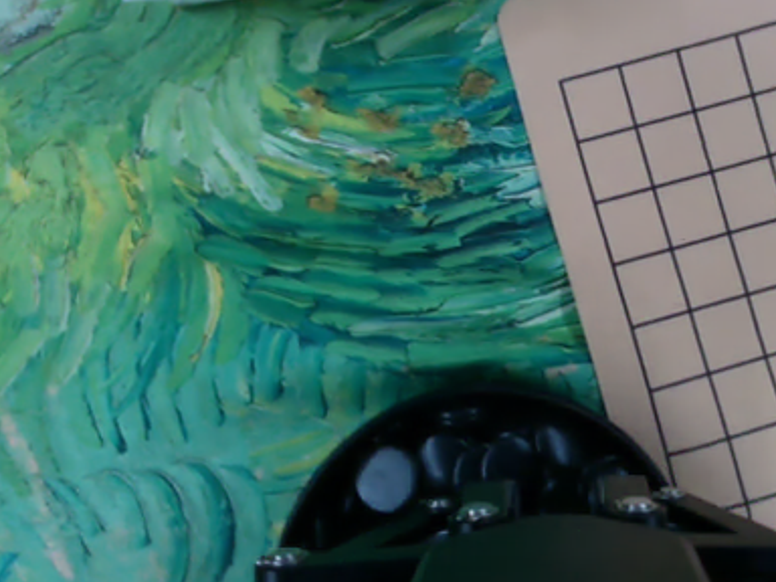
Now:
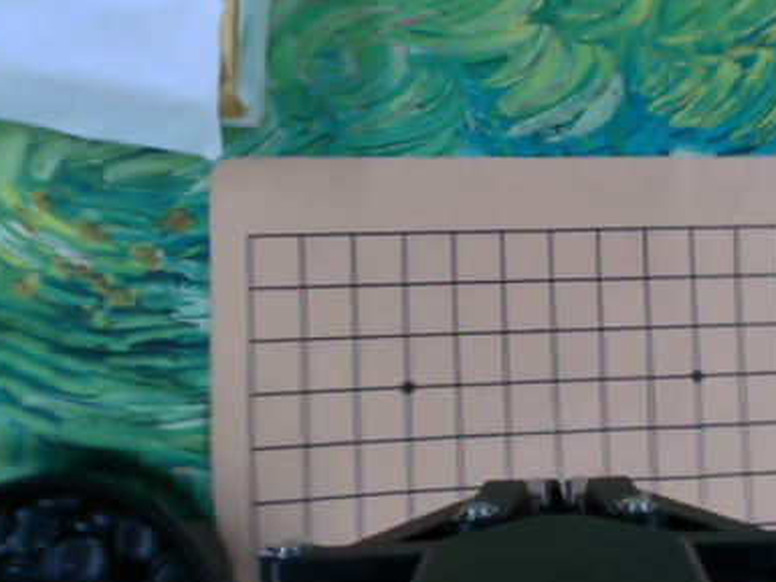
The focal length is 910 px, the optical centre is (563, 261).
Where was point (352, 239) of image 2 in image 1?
[678, 56]
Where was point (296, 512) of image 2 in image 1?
[701, 390]
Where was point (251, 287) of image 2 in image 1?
[579, 141]
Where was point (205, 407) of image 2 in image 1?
[563, 291]
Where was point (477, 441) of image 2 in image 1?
out of view
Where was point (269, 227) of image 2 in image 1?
[579, 65]
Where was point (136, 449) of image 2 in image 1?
[500, 357]
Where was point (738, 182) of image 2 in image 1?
out of view
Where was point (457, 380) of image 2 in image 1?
out of view
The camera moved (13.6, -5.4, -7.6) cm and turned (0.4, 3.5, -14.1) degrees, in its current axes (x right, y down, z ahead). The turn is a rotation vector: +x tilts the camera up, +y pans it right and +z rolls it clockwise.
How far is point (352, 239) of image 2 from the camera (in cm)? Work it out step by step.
In image 1: (678, 56)
Lens distortion: small
Corrected for the turn = (678, 56) rotated by (-0.4, -3.5, 14.1) degrees = (667, 91)
Disparity in x = 667 - 352 = 315 px
Pixels from centre = 667 - 563 = 104 px
Depth = (focal length · move right - pixels from centre · move ahead) / disparity = (910 · 13.6 - 104 · (-7.6)) / 315 = (12376 - (-790.4)) / 315 = 13166.4 / 315 = 41.8 cm
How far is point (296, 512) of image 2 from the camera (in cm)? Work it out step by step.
In image 1: (701, 390)
Lens distortion: small
Corrected for the turn = (701, 390) rotated by (-0.4, -3.5, 14.1) degrees = (609, 418)
Disparity in x = 609 - 296 = 313 px
Pixels from centre = 609 - 563 = 46 px
Depth = (focal length · move right - pixels from centre · move ahead) / disparity = (910 · 13.6 - 46 · (-7.6)) / 313 = (12376 - (-349.6)) / 313 = 12725.6 / 313 = 40.7 cm
